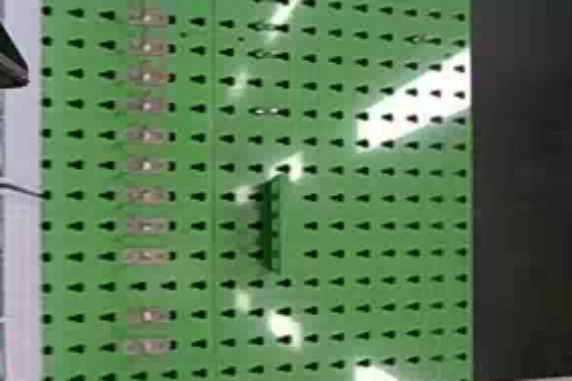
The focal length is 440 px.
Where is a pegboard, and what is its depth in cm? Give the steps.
Position in the image: (256, 154)
Edges: (43, 233), (470, 233)
Span in pixels = 470 - 43 = 427 px
Actual span: about 76.3 cm
Distance from the camera = focal length * actual span / span in pixels = 440 * 76.3 / 427 = 78.6 cm
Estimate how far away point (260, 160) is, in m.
0.755
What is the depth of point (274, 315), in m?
0.757
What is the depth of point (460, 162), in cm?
81.8
